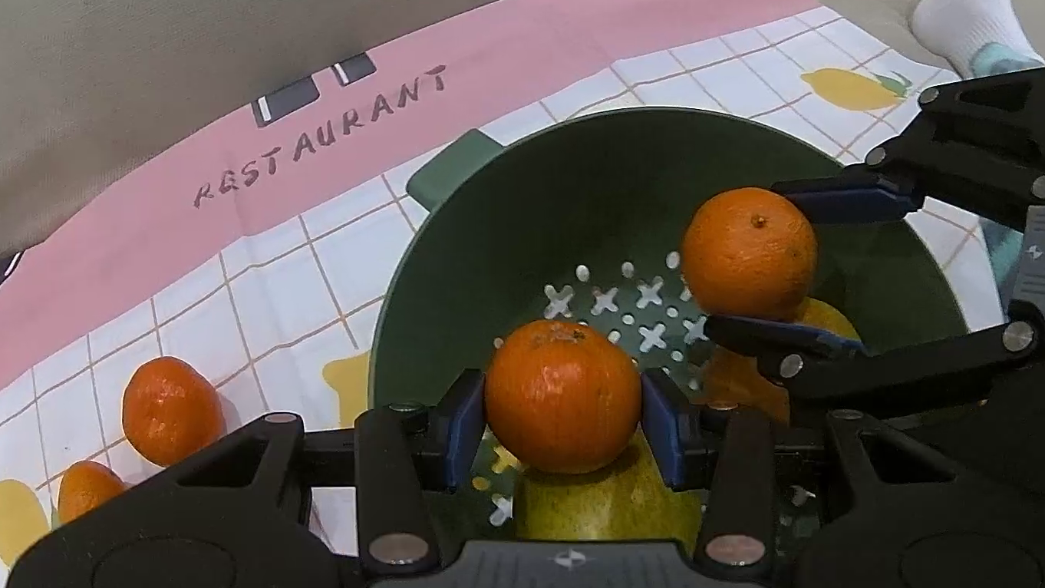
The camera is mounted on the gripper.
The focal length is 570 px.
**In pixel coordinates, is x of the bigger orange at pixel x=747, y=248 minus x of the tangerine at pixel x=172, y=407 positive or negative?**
Positive.

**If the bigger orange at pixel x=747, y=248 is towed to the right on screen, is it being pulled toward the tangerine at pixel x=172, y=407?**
No.

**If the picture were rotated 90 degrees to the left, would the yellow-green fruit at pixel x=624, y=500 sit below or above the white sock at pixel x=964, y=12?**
Below.

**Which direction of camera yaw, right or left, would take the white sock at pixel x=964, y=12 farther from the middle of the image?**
Left.

